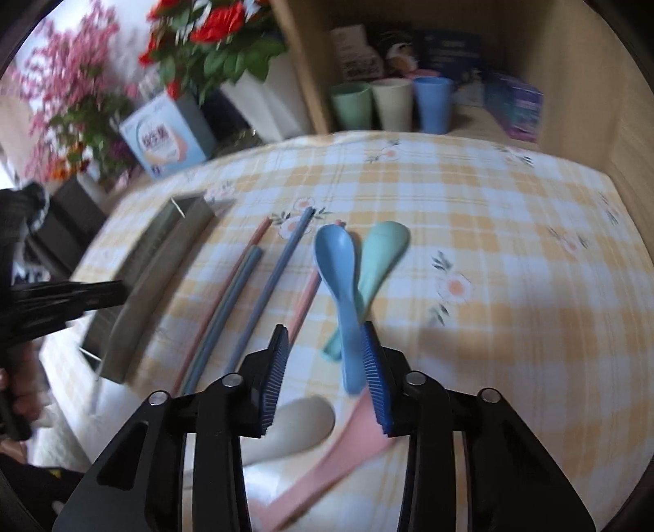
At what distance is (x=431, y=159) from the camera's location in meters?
0.294

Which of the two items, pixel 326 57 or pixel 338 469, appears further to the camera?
pixel 326 57

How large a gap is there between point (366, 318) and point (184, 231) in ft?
0.815

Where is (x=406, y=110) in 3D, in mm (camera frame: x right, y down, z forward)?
(142, -272, 348)

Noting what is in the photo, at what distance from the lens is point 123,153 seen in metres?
0.745

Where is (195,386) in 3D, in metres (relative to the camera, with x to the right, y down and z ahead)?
(-0.113, 0.102, 0.188)

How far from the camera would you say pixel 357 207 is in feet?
0.879

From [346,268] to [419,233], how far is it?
0.080 meters

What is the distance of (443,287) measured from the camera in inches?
7.33

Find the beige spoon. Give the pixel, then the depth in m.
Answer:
(294, 424), 0.154 m

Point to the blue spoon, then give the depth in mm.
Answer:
(334, 253), 221 mm

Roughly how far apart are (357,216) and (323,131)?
0.196m

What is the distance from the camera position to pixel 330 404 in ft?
0.518

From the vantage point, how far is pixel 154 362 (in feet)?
0.699

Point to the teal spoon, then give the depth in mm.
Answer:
(384,245), 207 mm

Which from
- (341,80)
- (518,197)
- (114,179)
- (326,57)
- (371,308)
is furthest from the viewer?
(114,179)

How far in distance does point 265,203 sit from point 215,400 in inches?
11.31

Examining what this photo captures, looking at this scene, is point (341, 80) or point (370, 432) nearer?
point (370, 432)

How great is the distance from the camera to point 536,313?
0.149 metres

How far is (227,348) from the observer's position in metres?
0.204
